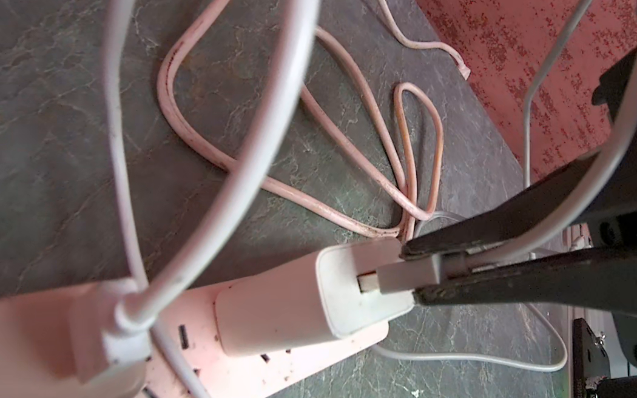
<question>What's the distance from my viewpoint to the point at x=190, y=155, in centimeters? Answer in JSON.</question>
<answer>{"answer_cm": 21.2}</answer>
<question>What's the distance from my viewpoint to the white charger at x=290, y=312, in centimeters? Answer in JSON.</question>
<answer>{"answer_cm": 12.8}</answer>
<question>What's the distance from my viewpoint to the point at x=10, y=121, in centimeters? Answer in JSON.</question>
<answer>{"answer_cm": 16.8}</answer>
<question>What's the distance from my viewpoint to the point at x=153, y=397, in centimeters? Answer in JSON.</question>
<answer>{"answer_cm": 13.7}</answer>
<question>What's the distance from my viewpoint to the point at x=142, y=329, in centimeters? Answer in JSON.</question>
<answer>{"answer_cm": 7.4}</answer>
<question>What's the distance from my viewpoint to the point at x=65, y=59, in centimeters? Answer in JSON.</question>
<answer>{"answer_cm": 19.0}</answer>
